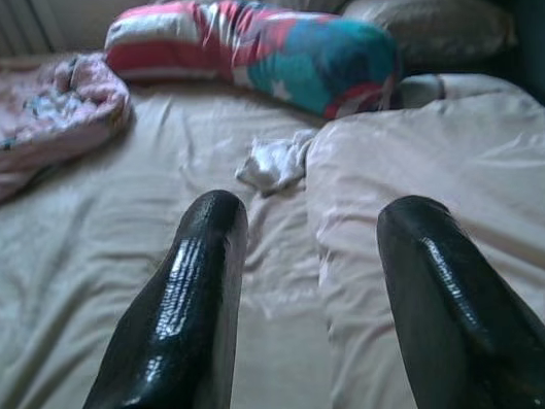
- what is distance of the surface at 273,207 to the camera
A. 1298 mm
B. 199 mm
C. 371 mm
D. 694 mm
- D
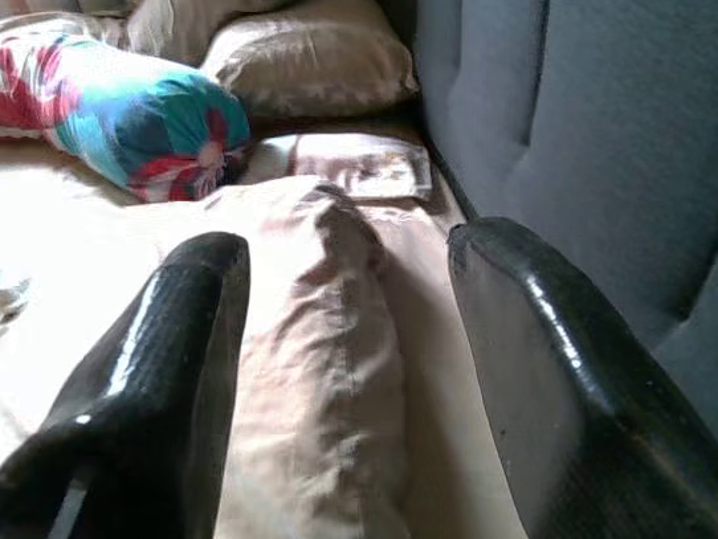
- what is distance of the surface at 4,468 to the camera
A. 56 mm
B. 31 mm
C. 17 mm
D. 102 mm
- A
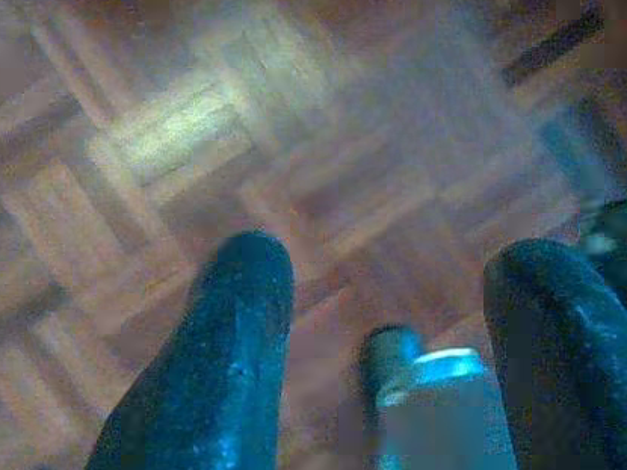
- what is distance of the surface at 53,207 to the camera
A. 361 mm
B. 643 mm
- B
